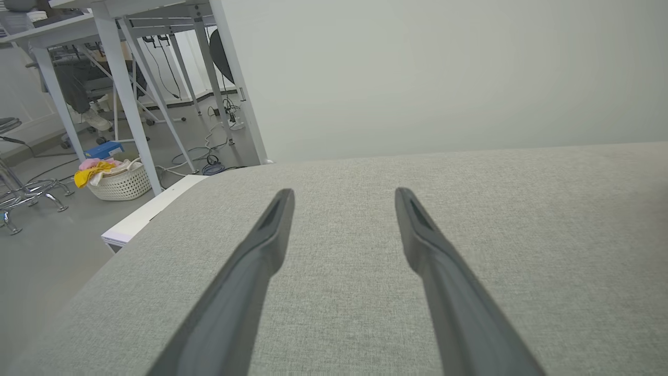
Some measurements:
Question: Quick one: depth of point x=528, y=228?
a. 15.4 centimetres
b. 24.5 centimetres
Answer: b.

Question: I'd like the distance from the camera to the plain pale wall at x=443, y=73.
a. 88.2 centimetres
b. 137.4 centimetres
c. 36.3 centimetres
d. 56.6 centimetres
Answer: d.

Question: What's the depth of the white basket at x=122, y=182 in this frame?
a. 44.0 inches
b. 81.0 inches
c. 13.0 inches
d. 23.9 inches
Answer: a.

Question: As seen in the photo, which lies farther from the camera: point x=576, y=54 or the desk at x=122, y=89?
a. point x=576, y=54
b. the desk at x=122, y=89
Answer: b.

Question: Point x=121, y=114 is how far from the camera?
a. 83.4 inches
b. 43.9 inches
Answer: a.

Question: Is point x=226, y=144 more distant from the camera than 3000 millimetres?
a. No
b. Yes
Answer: a.

